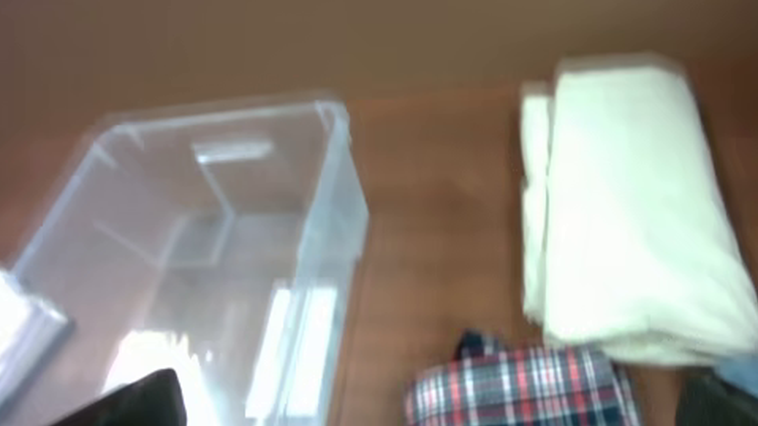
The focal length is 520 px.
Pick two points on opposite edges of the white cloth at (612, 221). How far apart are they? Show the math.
Physical size ~ 18.3 cm
Edge pixels: (526, 248), (718, 189)
Size in the image = sqrt((718 - 526)**2 + (248 - 189)**2) = 201 px
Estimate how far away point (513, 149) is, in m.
0.586
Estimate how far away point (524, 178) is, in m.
0.528
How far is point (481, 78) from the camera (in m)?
0.657
